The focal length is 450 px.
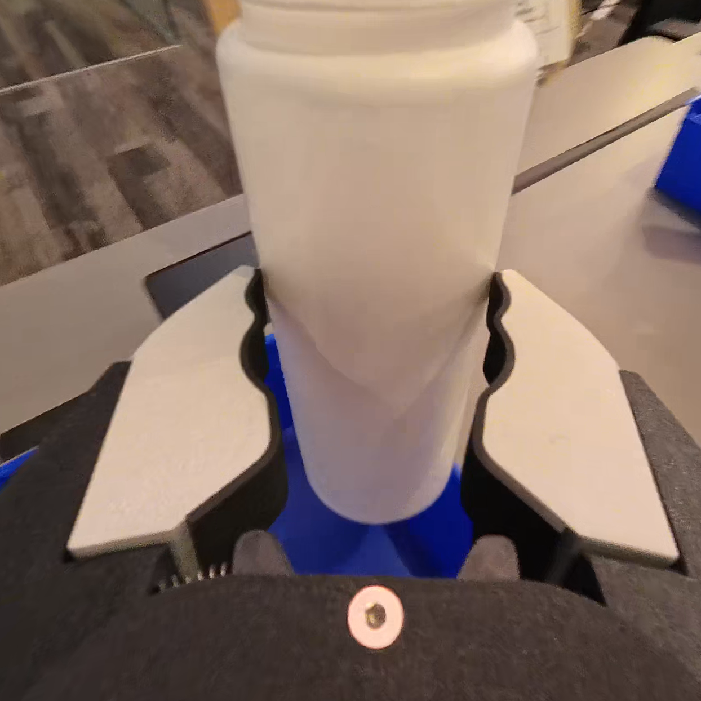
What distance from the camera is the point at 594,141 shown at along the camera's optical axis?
0.556 meters

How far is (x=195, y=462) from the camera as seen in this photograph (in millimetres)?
75

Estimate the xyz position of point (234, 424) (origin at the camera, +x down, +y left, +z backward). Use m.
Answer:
(0.011, 0.019, -0.080)

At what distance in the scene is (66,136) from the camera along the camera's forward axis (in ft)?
6.114

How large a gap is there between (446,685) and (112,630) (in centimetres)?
3.5

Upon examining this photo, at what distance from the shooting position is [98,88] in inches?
81.54

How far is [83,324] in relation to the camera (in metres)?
0.418

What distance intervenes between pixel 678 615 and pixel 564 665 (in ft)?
0.060

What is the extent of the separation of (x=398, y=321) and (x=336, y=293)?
17 millimetres

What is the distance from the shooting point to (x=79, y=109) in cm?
198.0

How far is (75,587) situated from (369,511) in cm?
12.6

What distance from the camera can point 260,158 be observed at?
93 mm

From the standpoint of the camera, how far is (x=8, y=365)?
1.304 ft

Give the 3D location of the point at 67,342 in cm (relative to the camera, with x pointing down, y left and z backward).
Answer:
(-1.2, 24.0, -40.8)

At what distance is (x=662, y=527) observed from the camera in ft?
0.208

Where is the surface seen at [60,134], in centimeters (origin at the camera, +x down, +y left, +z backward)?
(-91.8, 119.4, -187.3)
